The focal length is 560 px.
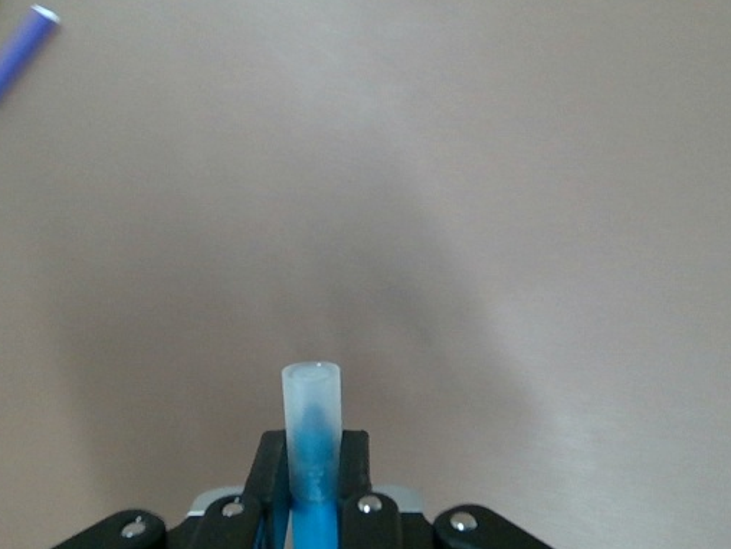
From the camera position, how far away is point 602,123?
35.0 cm

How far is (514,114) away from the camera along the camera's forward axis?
363 mm

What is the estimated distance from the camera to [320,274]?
36.6 centimetres

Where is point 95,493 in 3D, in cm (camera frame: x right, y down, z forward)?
(-17.8, 14.4, 36.5)

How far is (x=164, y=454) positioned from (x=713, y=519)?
1.042ft

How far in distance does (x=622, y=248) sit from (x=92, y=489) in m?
0.370

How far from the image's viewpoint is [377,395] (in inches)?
13.47

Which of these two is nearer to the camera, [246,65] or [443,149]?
[443,149]

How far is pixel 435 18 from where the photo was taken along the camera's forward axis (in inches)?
15.39

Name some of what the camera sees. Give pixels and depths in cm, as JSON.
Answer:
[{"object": "blue marker", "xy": [314, 466], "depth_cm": 14.7}]

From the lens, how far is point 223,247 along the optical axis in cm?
38.5

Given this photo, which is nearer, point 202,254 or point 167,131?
point 202,254

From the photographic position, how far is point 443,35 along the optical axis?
1.269 feet

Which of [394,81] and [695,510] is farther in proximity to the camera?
[394,81]

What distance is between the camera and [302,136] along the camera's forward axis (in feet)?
1.285

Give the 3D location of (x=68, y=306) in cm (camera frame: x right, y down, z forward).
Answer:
(-21.7, 2.3, 40.1)

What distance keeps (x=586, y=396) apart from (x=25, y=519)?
0.371 meters

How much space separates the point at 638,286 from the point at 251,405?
0.806 ft
